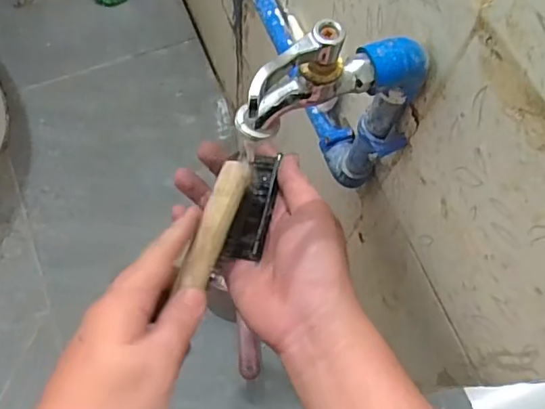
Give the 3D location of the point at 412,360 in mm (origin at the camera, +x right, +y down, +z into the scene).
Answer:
(133, 148, 500)

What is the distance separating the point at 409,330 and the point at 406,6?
11.63 inches

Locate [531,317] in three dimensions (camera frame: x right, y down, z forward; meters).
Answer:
(0.148, 0.065, 0.302)

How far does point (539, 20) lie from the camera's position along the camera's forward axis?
0.733 ft

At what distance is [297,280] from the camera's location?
1.135 feet

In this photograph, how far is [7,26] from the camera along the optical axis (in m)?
0.998

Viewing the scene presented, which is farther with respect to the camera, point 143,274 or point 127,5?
point 127,5

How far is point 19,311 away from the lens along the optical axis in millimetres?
820

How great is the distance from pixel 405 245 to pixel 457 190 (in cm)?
11.2

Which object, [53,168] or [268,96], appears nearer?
[268,96]

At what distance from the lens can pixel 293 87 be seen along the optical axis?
0.918ft

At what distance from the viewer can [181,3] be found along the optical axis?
3.425ft

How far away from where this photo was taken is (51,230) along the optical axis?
0.867 m

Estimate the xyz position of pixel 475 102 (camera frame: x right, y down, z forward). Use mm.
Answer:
(110, -55, 287)

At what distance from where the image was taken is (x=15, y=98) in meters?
0.950

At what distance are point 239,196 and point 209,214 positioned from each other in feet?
0.088

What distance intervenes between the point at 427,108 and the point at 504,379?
18.8 cm

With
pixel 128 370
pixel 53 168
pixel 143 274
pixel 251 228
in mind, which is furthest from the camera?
pixel 53 168

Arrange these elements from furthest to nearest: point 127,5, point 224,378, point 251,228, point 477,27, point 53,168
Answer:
point 127,5 > point 53,168 > point 224,378 > point 251,228 > point 477,27

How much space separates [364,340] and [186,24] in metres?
0.847

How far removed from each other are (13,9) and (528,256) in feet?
3.412

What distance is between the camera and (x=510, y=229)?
293 mm

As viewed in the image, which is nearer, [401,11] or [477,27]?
[477,27]
